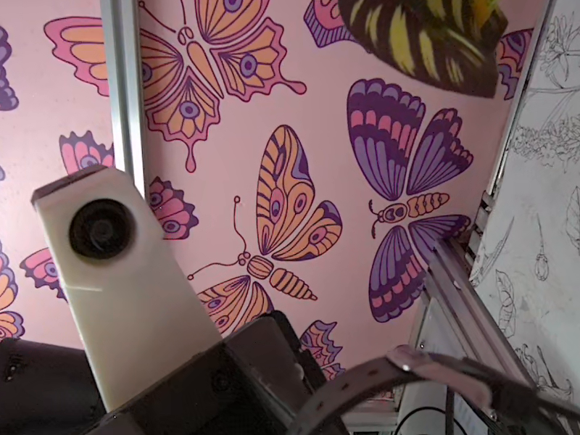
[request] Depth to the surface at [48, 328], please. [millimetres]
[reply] 656 mm
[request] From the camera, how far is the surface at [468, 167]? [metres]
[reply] 0.599 m
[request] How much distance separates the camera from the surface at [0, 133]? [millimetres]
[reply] 531 mm
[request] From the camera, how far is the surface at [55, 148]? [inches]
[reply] 21.4 in
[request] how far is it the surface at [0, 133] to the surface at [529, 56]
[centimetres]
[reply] 55.7 cm
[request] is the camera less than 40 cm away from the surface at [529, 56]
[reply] nope
